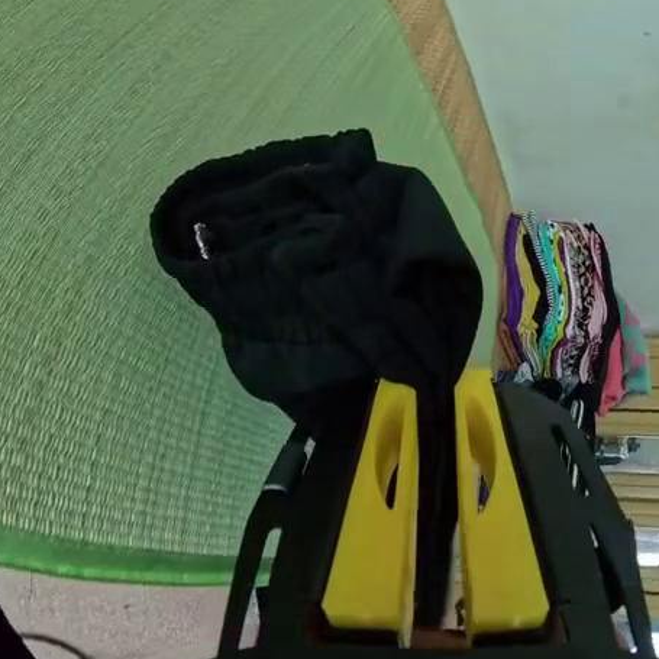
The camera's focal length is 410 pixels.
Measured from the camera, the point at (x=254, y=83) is 34.6 centimeters away.
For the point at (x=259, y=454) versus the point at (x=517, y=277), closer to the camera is the point at (x=259, y=454).
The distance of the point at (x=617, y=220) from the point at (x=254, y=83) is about 123.0 centimeters.
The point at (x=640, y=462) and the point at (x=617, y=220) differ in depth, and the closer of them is the point at (x=617, y=220).
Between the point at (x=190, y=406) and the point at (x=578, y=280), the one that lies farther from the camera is the point at (x=578, y=280).
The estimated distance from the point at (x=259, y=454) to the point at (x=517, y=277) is 93.5 centimeters.
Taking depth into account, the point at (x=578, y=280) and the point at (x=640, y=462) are 100.6 centimeters apart.
